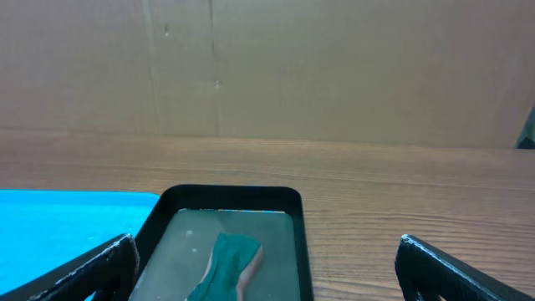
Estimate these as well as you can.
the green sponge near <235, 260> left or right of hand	left
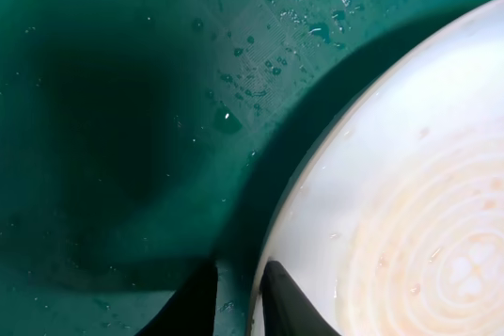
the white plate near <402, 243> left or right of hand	right
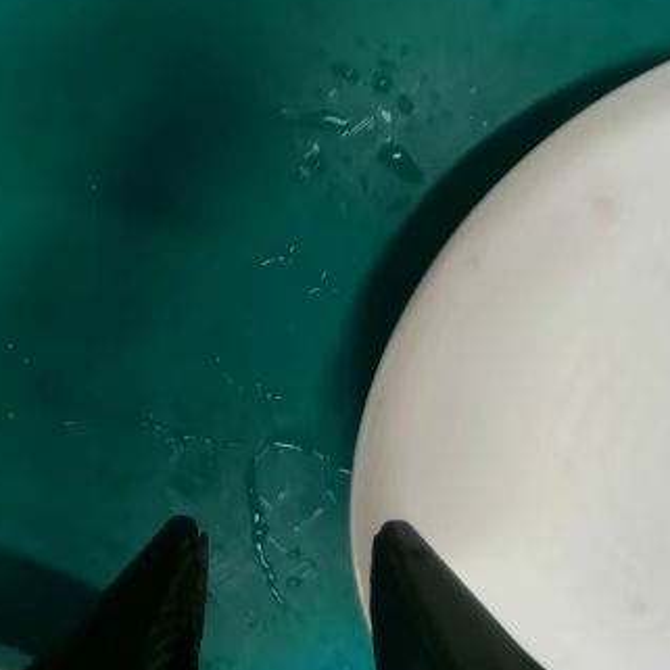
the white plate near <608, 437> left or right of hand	right
